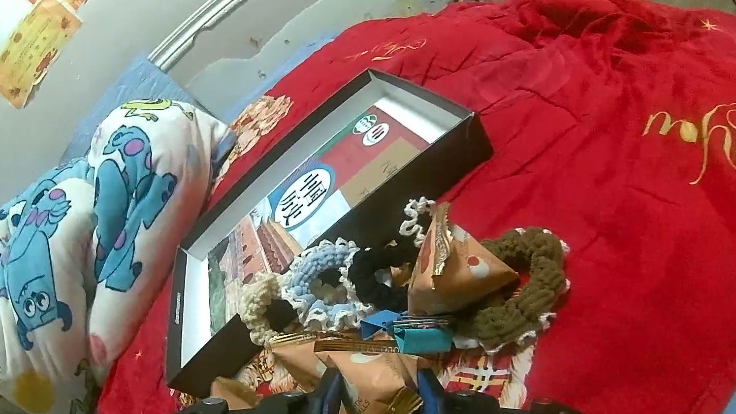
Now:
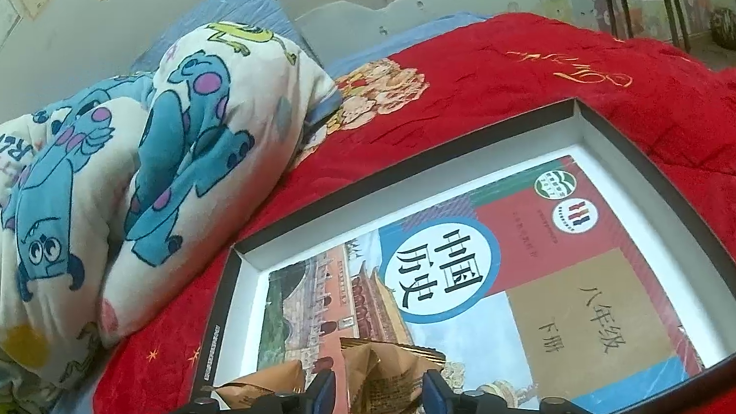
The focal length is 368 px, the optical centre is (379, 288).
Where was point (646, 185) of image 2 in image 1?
[410, 96]
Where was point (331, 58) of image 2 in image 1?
[223, 110]
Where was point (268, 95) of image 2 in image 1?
[179, 144]
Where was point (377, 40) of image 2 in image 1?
[257, 83]
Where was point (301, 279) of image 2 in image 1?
[227, 246]
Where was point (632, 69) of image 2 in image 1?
[430, 32]
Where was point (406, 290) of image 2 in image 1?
[287, 217]
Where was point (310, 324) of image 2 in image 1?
[237, 264]
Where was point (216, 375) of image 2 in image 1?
[184, 321]
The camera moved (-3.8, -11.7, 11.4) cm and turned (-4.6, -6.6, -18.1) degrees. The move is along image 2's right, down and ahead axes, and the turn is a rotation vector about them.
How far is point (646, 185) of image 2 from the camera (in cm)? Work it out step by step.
Same point in image 1: (410, 96)
Lens distortion: too large to triangulate
Depth by eye ≈ 16.9 cm
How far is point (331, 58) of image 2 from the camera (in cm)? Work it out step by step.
Same point in image 1: (223, 110)
Lens distortion: too large to triangulate
Depth by eye ≈ 96.8 cm
